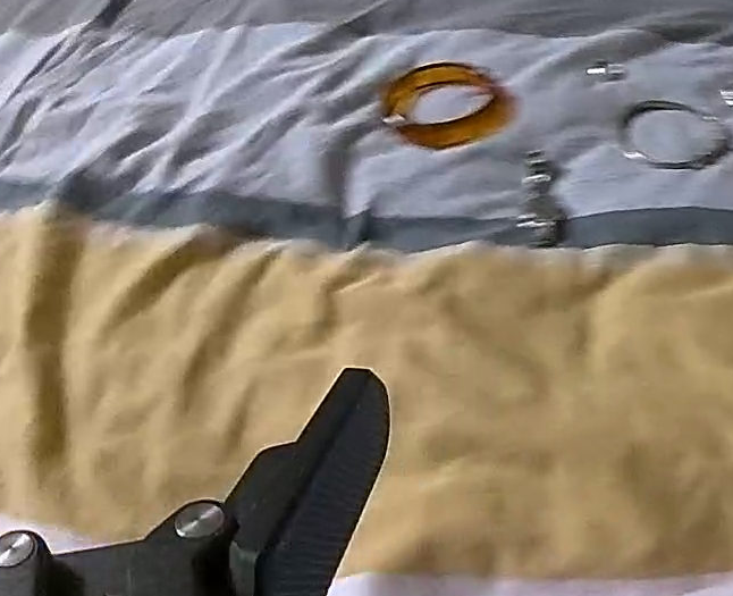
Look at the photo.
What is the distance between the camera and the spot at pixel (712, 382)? About 27.3 cm
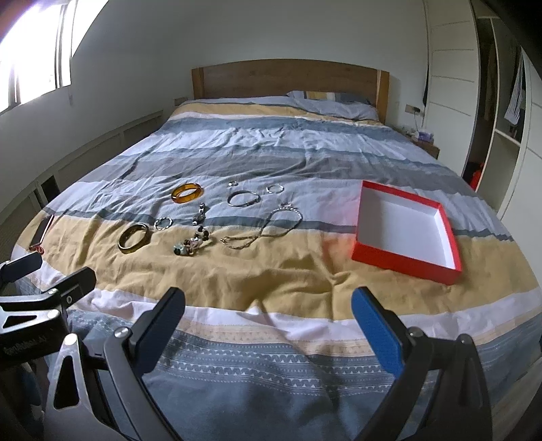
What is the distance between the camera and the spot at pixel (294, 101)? About 140.4 cm
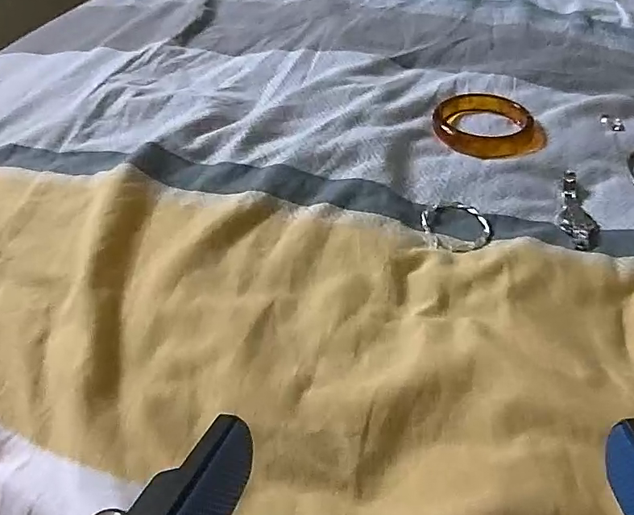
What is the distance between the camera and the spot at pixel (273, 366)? About 22.1 cm
